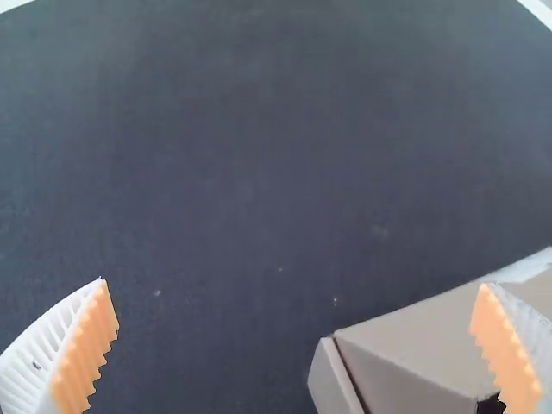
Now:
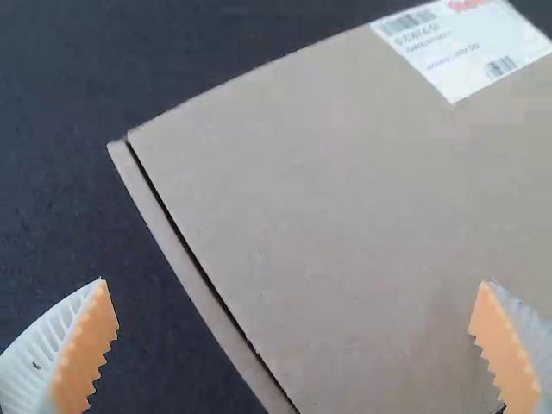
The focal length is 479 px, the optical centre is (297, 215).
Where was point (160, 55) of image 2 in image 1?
[318, 256]
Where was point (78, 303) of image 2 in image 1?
on the gripper
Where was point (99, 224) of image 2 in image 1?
[261, 371]
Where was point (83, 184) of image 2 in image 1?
[251, 339]
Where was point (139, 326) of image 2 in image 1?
out of view
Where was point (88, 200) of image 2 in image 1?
[254, 352]
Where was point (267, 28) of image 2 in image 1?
[397, 252]
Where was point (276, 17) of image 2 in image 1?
[404, 244]
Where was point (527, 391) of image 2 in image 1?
on the gripper
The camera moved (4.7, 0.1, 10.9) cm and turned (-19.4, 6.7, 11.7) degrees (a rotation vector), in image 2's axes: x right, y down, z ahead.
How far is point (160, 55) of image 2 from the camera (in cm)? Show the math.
Same point in image 1: (318, 256)
Lens distortion: too large to triangulate
Depth ≈ 25.4 cm
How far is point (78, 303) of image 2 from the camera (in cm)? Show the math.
Same point in image 1: it moves with the camera, so can't triangulate
Depth ≈ 11.0 cm
